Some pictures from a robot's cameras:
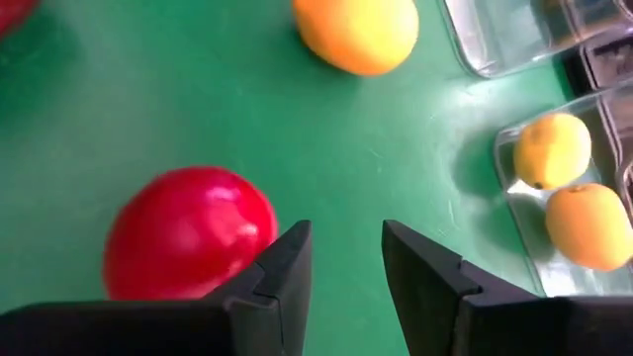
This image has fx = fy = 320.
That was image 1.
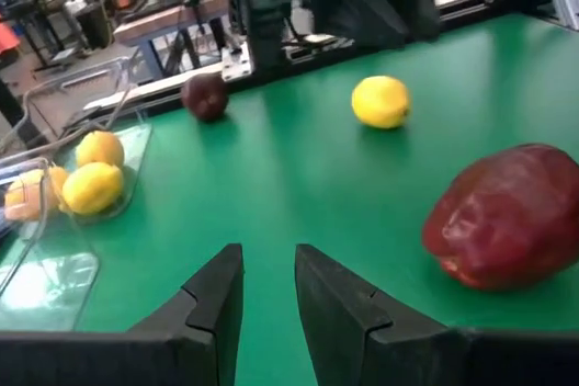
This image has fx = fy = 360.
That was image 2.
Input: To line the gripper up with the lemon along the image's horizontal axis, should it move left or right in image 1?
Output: right
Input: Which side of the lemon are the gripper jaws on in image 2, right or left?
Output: left
